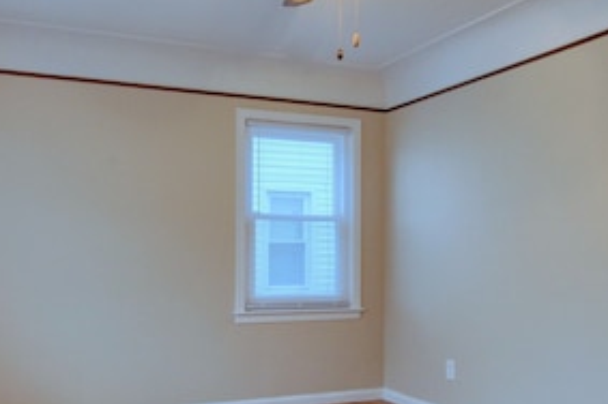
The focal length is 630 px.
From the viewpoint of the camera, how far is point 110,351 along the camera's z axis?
3968 millimetres

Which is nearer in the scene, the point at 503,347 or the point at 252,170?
the point at 503,347

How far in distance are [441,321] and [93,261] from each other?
7.79 feet

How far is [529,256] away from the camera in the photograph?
3.79 m

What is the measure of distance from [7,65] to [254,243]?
6.48ft

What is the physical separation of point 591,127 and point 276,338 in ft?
7.84

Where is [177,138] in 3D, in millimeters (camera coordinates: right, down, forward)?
(-870, -414, 4304)

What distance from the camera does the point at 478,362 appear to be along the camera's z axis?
4.06m

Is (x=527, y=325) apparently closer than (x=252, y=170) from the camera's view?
Yes

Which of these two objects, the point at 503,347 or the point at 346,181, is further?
the point at 346,181

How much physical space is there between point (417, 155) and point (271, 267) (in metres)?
1.32

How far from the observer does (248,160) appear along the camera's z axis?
179 inches

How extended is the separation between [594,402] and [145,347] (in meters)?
2.66

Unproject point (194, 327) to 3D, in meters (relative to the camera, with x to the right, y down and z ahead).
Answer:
(-0.76, 0.87, 4.25)

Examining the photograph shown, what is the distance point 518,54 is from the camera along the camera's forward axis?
3925 mm

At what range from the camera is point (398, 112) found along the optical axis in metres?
4.97

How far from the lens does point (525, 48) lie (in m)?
3.88

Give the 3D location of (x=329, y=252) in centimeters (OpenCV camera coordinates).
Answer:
(18, 40, 484)

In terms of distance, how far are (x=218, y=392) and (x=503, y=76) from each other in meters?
2.73

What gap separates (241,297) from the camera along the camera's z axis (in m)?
4.42

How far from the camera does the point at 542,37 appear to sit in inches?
149

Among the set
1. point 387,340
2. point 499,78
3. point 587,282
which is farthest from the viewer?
point 387,340

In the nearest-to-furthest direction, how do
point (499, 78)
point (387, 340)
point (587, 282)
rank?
point (587, 282) < point (499, 78) < point (387, 340)
